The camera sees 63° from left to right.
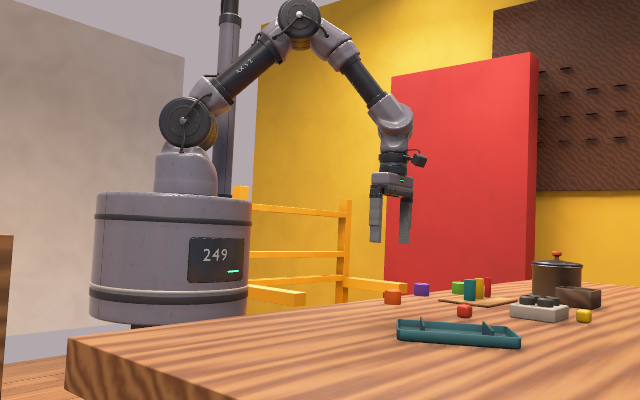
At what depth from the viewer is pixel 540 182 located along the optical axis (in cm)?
305.3

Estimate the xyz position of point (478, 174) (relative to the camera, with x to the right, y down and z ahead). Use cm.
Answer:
(91.8, -14.8, 303.7)

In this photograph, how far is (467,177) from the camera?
121.24 inches

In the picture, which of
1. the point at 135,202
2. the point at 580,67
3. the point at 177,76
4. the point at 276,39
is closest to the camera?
the point at 135,202

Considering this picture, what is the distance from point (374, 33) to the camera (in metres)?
3.939

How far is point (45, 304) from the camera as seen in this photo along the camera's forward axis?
466.4 centimetres

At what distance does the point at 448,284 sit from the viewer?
3.106 metres

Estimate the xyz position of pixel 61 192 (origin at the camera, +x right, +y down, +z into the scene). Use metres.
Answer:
(-2.353, -0.068, 4.773)

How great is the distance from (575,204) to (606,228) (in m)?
0.204

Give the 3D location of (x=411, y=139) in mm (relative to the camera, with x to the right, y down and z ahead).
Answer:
(583, -385, 3342)

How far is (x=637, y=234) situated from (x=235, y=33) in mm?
2429

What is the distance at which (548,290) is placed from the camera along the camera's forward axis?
1397mm

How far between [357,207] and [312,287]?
0.754m

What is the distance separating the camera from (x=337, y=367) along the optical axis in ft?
2.025

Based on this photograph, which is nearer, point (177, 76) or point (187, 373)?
point (187, 373)

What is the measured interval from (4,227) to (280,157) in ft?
7.852

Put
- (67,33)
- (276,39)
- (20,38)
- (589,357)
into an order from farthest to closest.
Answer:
(67,33), (20,38), (276,39), (589,357)

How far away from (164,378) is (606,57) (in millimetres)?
3054

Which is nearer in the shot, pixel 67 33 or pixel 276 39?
pixel 276 39

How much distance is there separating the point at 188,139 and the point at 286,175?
10.779 feet

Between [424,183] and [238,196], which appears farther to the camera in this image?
[424,183]

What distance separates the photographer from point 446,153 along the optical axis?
317.8cm

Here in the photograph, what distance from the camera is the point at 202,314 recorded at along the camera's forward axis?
105.0 cm
